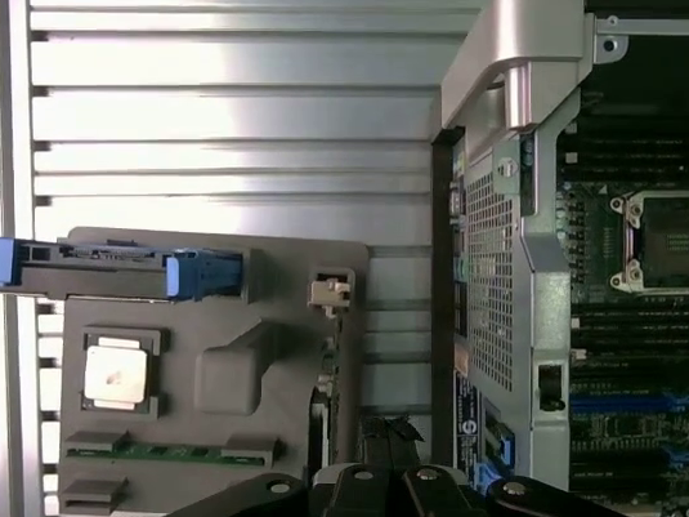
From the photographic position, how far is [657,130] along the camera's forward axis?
35.8cm

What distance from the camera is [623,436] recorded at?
35.7 cm

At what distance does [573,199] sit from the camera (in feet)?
1.175

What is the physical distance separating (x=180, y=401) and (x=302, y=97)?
24.2 cm

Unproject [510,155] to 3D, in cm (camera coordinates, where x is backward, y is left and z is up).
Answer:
(-22.5, -7.4, 4.6)

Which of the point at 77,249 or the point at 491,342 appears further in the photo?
the point at 491,342

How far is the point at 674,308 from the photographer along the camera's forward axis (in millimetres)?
356

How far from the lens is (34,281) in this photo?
225 mm

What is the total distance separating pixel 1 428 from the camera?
1.239 feet

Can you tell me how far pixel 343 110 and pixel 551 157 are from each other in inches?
7.58

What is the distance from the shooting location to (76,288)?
22.4 centimetres

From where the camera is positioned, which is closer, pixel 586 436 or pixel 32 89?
pixel 586 436

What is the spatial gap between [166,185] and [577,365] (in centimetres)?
32.8

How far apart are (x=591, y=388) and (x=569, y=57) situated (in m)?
0.245

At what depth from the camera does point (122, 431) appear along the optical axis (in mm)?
369

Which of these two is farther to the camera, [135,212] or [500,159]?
[135,212]

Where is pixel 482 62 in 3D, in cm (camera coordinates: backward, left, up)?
(-23.0, -6.3, 8.9)

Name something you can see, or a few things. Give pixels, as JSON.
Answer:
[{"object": "cable connector", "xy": [329, 297]}]
